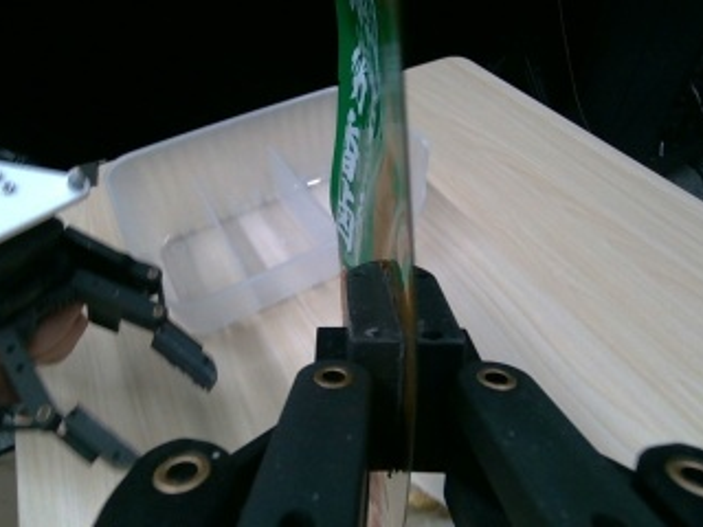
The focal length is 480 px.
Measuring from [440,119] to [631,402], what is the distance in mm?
371

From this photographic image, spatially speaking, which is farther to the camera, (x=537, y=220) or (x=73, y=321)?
(x=537, y=220)

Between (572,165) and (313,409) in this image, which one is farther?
(572,165)

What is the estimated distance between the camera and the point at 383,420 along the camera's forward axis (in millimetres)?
78

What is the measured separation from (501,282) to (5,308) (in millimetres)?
339

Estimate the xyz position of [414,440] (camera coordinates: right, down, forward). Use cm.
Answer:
(1.0, 2.9, 7.7)

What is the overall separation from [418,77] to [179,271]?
41.6 centimetres

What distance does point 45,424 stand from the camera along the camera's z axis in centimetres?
19.6

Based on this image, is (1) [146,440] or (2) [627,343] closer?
(1) [146,440]

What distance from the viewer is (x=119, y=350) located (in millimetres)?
366

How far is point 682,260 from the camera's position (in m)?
0.408

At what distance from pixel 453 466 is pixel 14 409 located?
0.671 feet

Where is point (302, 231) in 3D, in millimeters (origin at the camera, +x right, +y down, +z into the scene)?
(-46, -30, 448)

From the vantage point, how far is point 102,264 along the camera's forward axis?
244mm

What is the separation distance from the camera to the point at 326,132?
466 millimetres

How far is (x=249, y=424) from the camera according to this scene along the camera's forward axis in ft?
1.062

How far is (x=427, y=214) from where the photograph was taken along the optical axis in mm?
460
